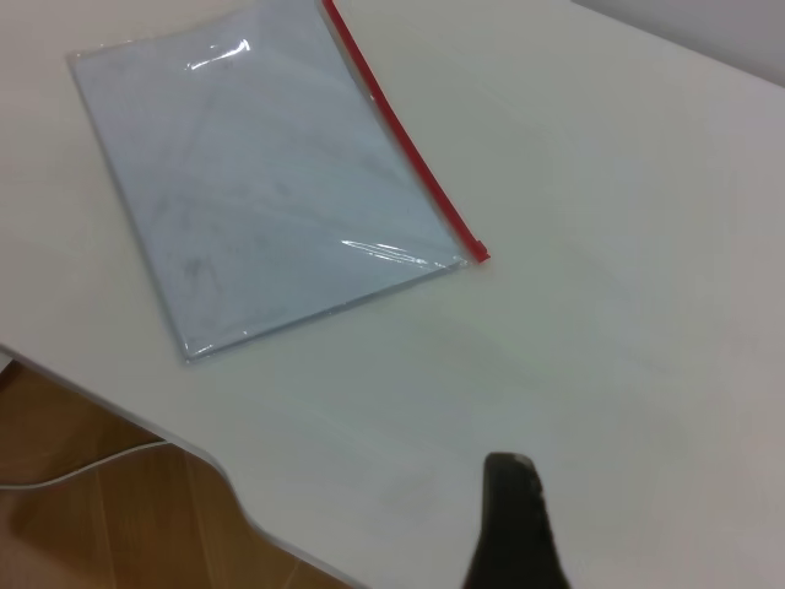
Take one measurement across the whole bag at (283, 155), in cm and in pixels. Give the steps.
Physical size ≈ 22.2 cm
Opposite edges: (129, 217), (380, 117)
Size in pixels = sqrt((380 - 129)^2 + (217 - 117)^2) = 270 px
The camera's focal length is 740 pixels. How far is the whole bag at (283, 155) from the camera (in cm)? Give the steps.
Depth = focal length * physical size / size in pixels = 740 * 22.2 / 270 = 60.8 cm
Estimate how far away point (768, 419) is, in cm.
52.4
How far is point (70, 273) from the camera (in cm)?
52.6
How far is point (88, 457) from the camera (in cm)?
128.1
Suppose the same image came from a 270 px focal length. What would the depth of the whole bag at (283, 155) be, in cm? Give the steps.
Depth = focal length * physical size / size in pixels = 270 * 22.2 / 270 = 22.2 cm
